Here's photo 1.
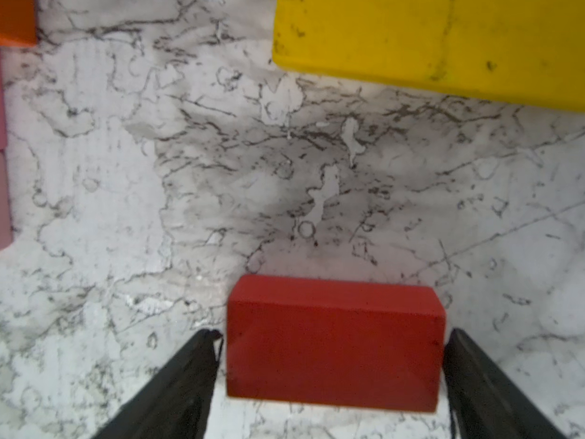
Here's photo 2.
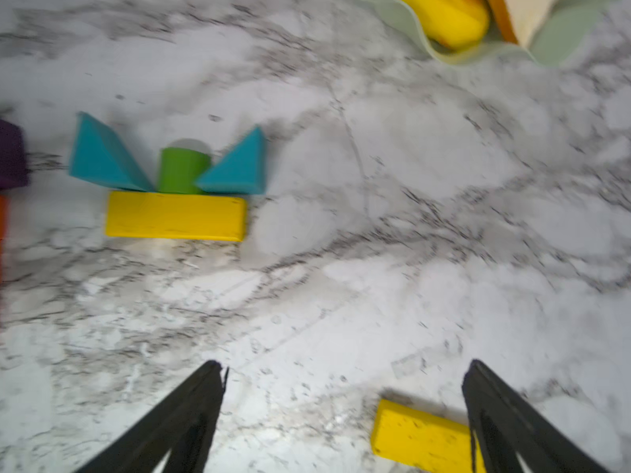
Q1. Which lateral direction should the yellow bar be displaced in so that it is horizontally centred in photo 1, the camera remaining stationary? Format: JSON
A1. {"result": "left"}

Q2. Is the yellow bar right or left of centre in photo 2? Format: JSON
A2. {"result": "left"}

